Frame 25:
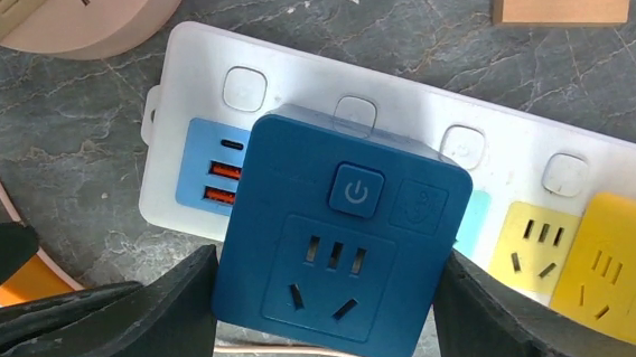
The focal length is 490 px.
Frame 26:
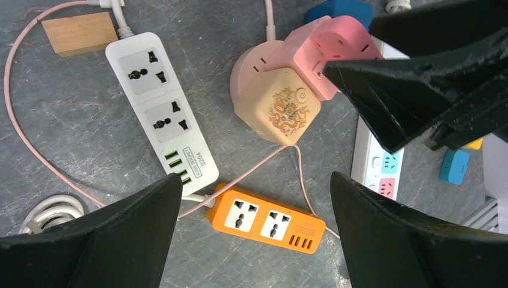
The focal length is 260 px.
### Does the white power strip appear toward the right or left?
left

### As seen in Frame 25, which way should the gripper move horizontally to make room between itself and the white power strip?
left

